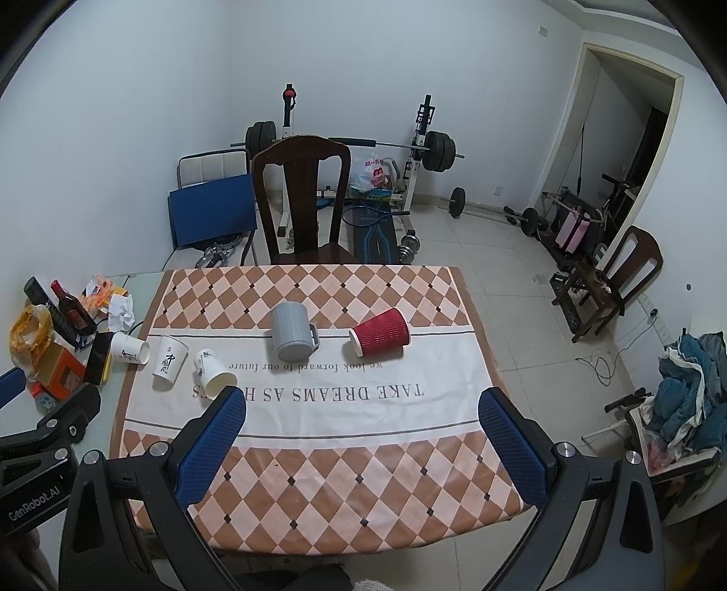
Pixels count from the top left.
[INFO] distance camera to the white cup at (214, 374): 47 cm.
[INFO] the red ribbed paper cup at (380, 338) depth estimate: 58 cm.
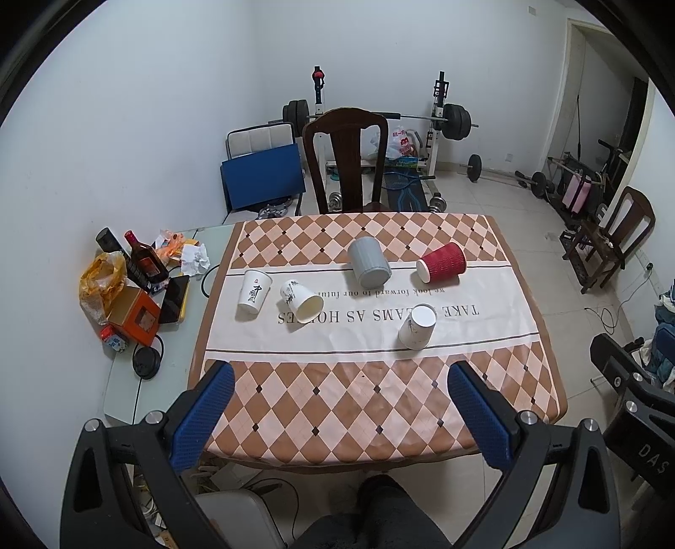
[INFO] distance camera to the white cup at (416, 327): 49 cm.
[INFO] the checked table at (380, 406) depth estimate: 47 cm.
